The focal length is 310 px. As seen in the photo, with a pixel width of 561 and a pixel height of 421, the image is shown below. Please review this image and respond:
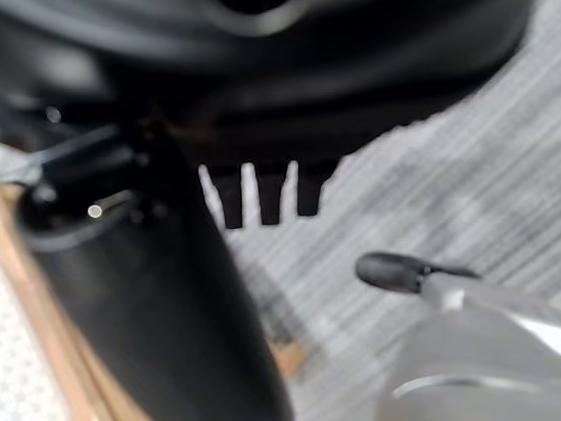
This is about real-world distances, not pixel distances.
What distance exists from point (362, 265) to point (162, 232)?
1.716 feet

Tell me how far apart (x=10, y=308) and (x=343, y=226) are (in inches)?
21.21

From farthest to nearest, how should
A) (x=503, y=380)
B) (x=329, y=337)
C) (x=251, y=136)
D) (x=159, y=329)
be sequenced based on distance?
(x=329, y=337) → (x=503, y=380) → (x=159, y=329) → (x=251, y=136)

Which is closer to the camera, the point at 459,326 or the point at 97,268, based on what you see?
the point at 97,268

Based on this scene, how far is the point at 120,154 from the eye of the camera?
6.9cm

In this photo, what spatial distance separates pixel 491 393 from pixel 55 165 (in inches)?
7.01

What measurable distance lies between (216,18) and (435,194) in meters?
0.614

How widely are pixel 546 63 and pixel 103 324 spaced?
712 millimetres

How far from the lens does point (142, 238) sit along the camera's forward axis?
0.076m

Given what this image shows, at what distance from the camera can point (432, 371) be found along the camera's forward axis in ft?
0.506

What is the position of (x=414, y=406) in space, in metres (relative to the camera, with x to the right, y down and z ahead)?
(0.060, 0.088, 0.139)

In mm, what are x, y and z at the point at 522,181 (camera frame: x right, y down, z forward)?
(405, -48, 535)

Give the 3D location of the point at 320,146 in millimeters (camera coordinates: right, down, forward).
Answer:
(9, -15, 73)

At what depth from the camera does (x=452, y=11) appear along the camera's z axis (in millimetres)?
47

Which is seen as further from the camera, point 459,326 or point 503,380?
point 459,326

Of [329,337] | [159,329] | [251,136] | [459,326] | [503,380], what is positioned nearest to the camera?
[251,136]

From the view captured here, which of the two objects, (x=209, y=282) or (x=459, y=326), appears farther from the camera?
(x=459, y=326)

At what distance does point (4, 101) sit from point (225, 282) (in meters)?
0.069

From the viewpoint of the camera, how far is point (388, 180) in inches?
24.19

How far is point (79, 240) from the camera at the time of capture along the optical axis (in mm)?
69

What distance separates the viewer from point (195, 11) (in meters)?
0.043

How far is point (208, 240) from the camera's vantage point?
92 millimetres

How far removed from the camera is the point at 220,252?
3.82 inches
